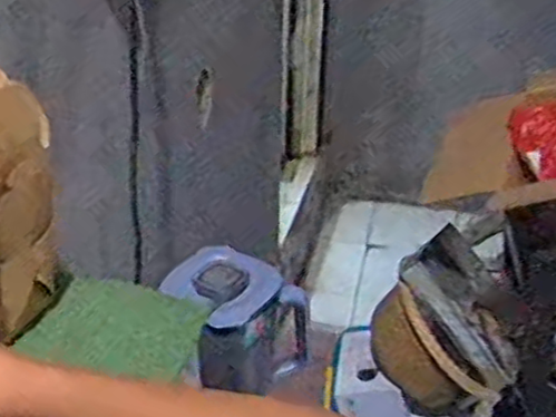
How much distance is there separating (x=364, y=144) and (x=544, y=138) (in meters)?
1.569

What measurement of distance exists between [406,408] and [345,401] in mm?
105

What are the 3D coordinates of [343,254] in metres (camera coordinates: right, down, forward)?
(0.203, 0.143, 2.361)

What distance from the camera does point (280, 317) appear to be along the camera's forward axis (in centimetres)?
97.6

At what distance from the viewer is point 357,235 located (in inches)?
95.92

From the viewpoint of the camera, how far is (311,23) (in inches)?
92.85

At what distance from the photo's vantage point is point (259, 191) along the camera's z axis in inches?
79.51

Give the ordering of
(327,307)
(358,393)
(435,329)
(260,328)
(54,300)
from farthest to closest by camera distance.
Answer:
(327,307), (358,393), (435,329), (260,328), (54,300)

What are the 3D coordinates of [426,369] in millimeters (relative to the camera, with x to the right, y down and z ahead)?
(230, 250, 1182)

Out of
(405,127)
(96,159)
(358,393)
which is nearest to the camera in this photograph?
(96,159)

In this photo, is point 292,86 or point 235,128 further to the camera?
point 292,86

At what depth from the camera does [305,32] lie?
234.4 centimetres

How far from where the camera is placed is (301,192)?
254.2cm

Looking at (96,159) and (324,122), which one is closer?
(96,159)

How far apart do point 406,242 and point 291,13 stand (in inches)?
33.26

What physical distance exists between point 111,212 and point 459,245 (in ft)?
2.414

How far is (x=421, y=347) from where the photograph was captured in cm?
117.2

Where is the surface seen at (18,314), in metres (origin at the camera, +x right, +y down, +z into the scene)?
(-0.200, 0.082, 0.602)

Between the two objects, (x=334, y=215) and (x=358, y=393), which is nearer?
(x=358, y=393)

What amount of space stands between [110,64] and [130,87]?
0.145 ft

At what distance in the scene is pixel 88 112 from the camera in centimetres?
84.1

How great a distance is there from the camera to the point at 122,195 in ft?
2.939

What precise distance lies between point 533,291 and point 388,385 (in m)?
0.302
